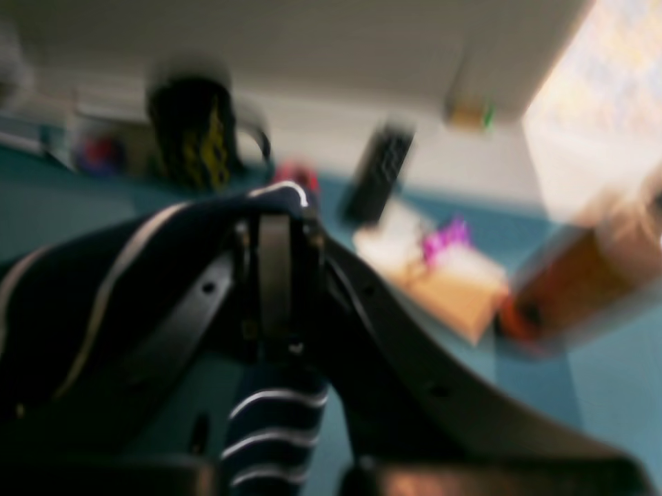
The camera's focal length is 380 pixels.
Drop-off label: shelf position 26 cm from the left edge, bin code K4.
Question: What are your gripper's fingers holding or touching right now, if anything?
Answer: Dark fabric with white stripes

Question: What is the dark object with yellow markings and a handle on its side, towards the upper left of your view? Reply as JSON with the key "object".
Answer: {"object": "mug"}

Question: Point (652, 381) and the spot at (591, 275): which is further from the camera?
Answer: point (652, 381)

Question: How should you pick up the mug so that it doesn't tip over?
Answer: Grip it firmly and keep it upright

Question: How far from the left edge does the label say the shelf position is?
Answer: 26 cm

